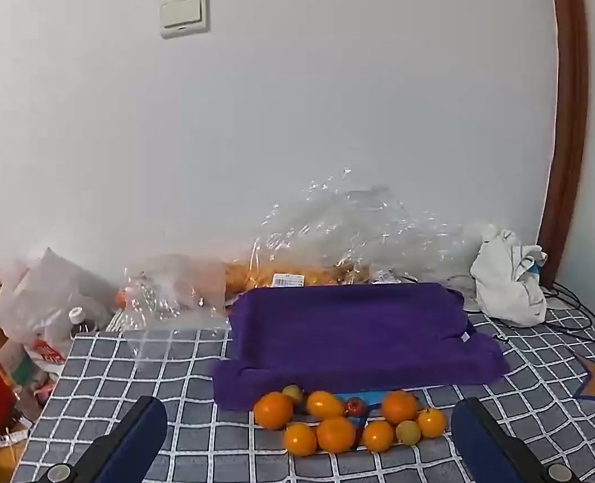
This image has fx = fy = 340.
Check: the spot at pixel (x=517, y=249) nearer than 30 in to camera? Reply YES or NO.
YES.
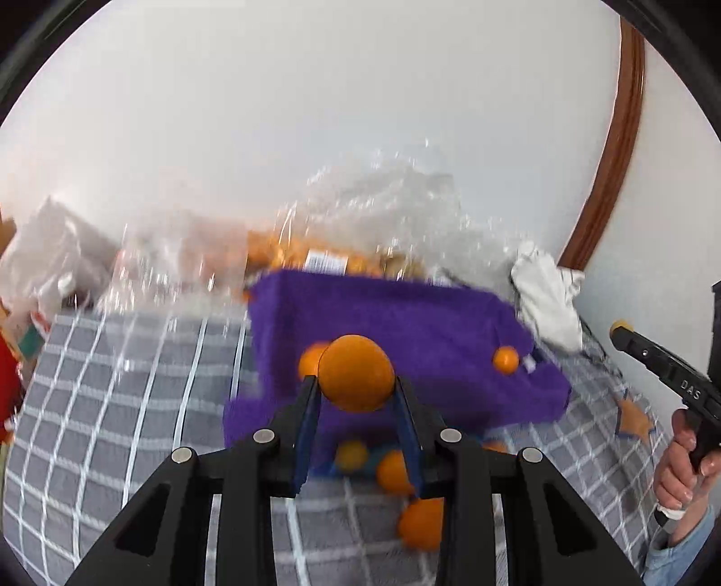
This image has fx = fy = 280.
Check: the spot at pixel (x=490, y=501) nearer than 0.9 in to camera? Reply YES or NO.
NO.
